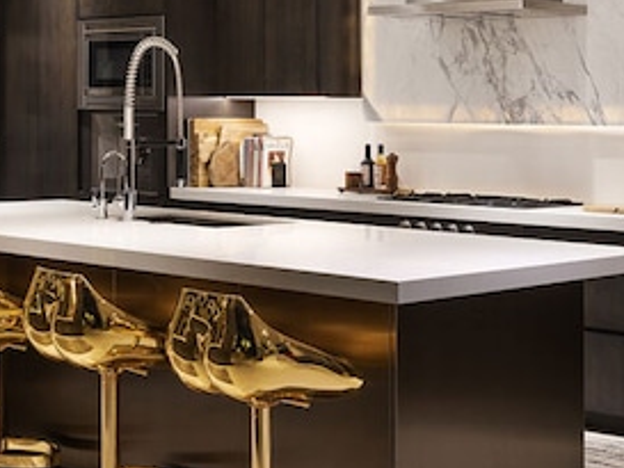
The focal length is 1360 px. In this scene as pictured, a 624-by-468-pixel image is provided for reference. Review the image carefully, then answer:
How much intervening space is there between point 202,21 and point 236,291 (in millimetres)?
3368

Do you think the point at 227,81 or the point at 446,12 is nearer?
the point at 446,12

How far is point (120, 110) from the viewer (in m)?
7.07

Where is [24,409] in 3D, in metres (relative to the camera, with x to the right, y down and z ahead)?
(-0.99, 0.60, 4.79)

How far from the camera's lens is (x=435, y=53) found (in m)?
6.41

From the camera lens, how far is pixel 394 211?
5.87m

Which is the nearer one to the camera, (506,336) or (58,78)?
(506,336)

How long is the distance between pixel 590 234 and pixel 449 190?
4.35ft

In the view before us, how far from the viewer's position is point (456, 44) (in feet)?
20.7

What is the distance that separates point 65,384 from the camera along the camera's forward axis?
4.60 m

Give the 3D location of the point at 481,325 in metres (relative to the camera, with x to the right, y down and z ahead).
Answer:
(0.44, 0.24, 3.57)

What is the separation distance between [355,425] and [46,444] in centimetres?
139

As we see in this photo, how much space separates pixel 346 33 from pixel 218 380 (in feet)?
11.9

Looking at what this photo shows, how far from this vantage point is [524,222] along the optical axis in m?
5.47

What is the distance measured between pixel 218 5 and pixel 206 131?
66 cm

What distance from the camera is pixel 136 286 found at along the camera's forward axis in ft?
13.7

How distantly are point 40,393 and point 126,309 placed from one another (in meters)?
0.68

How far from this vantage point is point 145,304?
13.7 ft

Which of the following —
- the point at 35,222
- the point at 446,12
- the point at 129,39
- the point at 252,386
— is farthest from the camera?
the point at 129,39

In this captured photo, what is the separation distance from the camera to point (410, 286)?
3022 millimetres

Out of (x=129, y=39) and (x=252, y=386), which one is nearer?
(x=252, y=386)

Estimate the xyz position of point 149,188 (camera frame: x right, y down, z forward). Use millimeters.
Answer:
(-821, -234, 6947)

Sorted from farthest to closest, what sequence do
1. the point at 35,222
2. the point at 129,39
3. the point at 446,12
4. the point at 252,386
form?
the point at 129,39 → the point at 446,12 → the point at 35,222 → the point at 252,386
